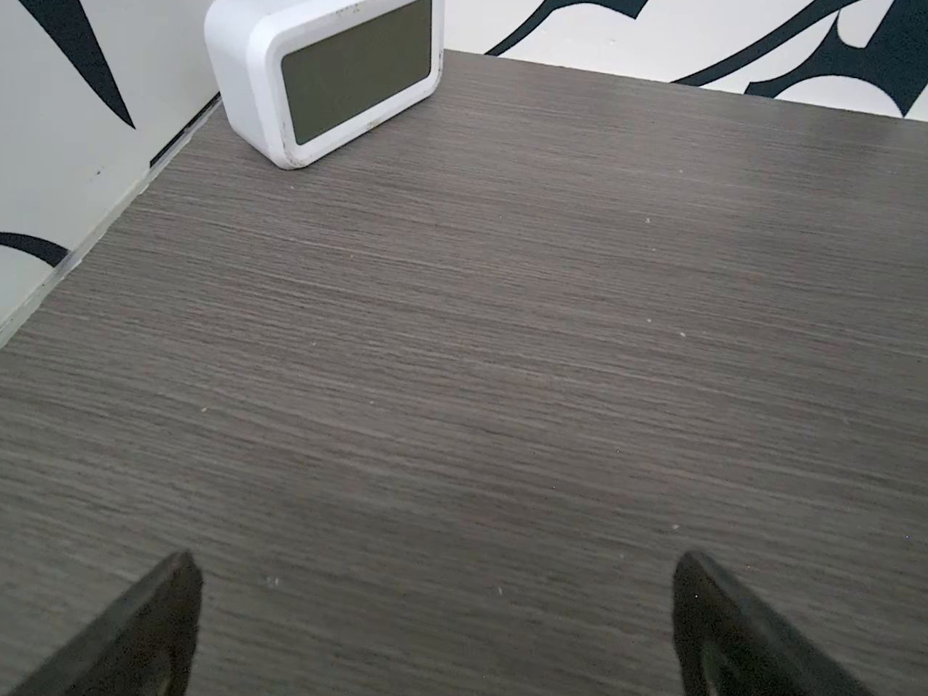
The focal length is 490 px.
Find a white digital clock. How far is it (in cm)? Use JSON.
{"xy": [323, 42], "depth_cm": 24.8}
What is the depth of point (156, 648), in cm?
8.3
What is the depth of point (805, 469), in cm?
18.3
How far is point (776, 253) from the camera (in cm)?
25.7
